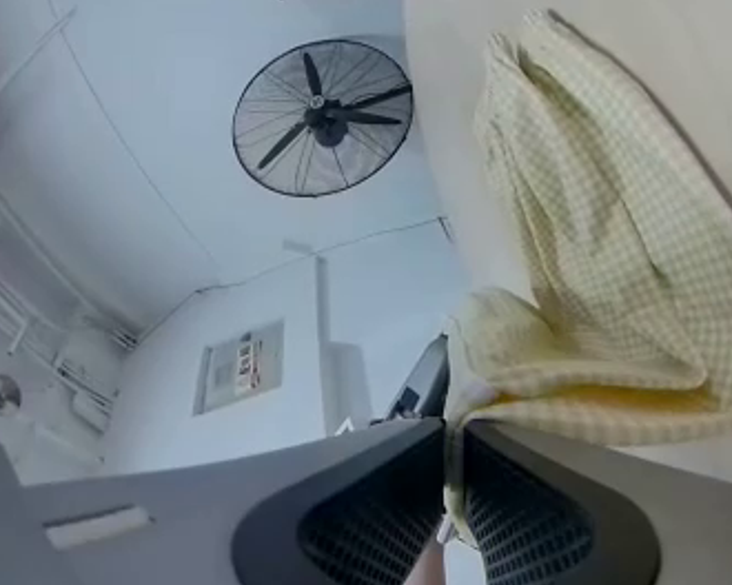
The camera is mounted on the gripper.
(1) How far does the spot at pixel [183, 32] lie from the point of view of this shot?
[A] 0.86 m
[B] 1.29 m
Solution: B
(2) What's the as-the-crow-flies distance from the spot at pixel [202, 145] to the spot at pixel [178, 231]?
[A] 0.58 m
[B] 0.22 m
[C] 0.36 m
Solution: A
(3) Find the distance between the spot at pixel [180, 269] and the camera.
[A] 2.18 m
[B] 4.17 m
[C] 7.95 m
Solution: A
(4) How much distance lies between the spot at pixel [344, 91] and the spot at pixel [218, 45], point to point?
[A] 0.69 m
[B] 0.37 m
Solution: A
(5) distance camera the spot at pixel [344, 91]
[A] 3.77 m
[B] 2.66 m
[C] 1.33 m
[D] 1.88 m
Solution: C
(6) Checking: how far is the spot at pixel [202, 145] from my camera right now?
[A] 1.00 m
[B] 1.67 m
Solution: B
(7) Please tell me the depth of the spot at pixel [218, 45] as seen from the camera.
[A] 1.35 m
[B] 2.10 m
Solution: A
